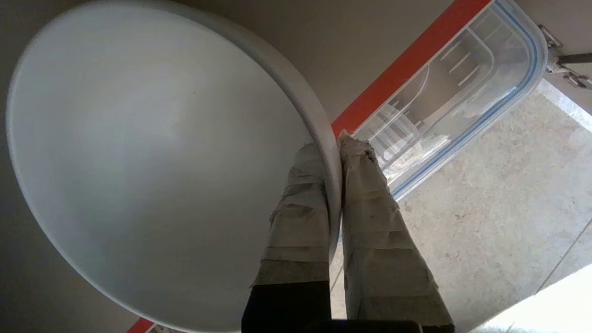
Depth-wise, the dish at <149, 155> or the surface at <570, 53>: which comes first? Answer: The dish at <149, 155>.
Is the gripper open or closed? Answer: The gripper is closed on the rim of the pale round object, with a finger on either side.
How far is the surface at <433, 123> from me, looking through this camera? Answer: 32.6cm.
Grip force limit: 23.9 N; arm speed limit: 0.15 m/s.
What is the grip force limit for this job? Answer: The grip force limit is 23.9 N.
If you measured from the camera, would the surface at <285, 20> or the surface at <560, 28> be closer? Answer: The surface at <285, 20>.
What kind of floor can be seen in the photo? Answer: It is a light, speckled tiled floor.
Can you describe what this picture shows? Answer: Two tape-wrapped gripper fingers are at the rim of a large, pale round dish, with a clear plastic container and a light floor beyond it.
